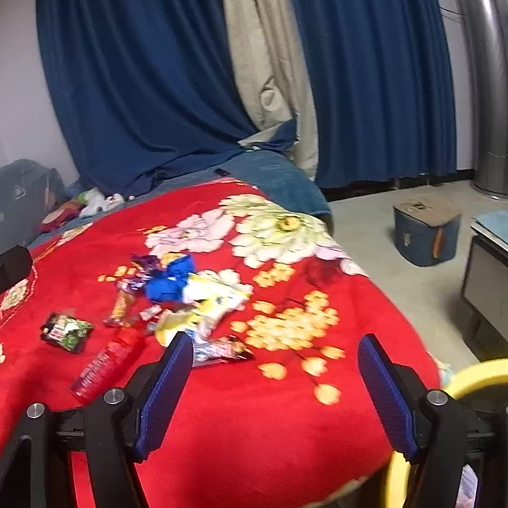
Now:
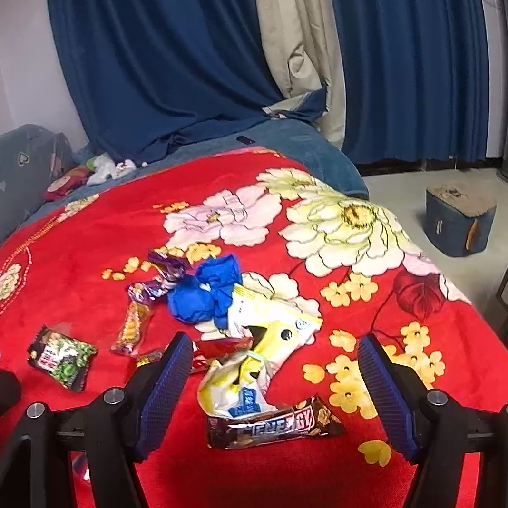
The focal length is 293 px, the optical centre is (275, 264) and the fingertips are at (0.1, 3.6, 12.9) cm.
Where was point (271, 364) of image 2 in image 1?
[209, 319]
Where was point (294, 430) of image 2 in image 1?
[217, 354]
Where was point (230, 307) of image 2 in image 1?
[184, 287]
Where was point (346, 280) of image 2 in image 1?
[271, 268]
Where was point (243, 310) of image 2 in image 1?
[194, 289]
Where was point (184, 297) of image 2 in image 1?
[155, 284]
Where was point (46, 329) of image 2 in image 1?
[55, 314]
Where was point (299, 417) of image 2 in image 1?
[221, 347]
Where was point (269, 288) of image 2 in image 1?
[218, 278]
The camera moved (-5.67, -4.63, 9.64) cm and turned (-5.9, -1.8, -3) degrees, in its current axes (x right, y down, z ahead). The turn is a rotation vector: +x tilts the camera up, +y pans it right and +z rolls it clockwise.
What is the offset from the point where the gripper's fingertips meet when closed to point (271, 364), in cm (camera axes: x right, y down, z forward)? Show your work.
In image 1: (209, 319)
Lens distortion: small
Without the rotation = (209, 319) rotated by (5.9, 1.8, 3) degrees = (217, 285)
Shift in y = 285 - 364 = -79 px
Pixels from centre = 285 - 264 = 21 px
Depth = (focal length * move down - pixels from centre * move ahead) / shift = (293 * (-4.63) - 21 * 9.64) / (-79) = (-1356.59 - 202.44) / (-79) = -1559.03 / (-79) = 19.7 cm
Right of the camera: about -0.3 cm
Down from the camera: about 7.0 cm
From the fingertips = (right, down, depth) - fingertips = (-0.3, 7.0, 19.7) - (0.1, 3.6, 12.9) = (-0.4, 3.4, 6.8) cm
Between the fingers? no
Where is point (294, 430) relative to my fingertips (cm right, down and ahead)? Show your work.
In image 1: (217, 354)
Lens distortion: too large to triangulate
Estimated depth: about 15.0 cm
Right of the camera: about 1.1 cm
Down from the camera: about 9.6 cm
From the fingertips = (right, down, depth) - fingertips = (1.1, 9.6, 15.0) - (0.1, 3.6, 12.9) = (1.0, 6.0, 2.1) cm
Between the fingers? no
